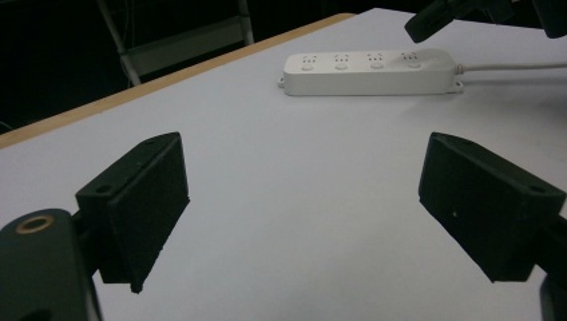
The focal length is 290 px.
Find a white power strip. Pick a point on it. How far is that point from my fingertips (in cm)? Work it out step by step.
Where the fingertips would meet: at (309, 165), depth: about 11.2 cm
White power strip: at (396, 71), depth: about 33.6 cm
Forward = object depth - fingertip depth = 33.6 - 11.2 = 22.4 cm
Right of the fingertips: about 12.1 cm
Down from the fingertips: about -10.6 cm
Straight-line distance = sqrt(forward^2 + right^2 + down^2) = sqrt(22.4^2 + 12.1^2 + (-10.6)^2) = 27.6 cm
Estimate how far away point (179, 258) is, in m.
0.21
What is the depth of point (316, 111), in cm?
34.8
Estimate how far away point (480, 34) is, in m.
0.48
